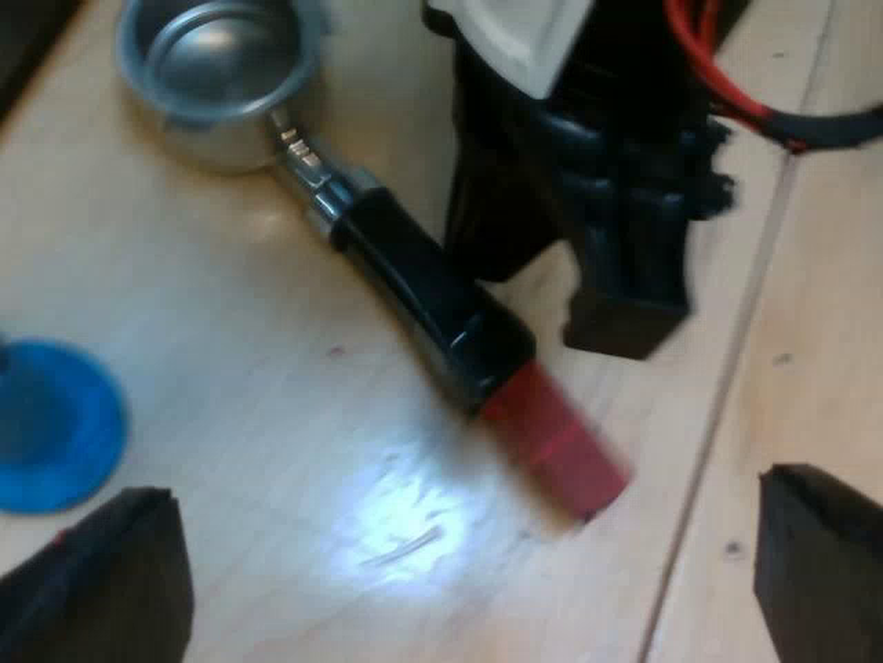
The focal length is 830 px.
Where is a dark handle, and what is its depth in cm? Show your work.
Position in the image: (483, 344)
Opposite edges: (351, 208), (508, 379)
Size in the image = √((508 - 351)² + (379 - 208)²) = 232 px
Physical size ≈ 7.1 cm
Depth = focal length × physical size / size in the image = 830 × 7.1 / 232 = 25.4 cm
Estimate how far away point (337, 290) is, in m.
0.273
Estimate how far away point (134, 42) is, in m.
0.254
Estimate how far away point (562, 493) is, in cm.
25.4
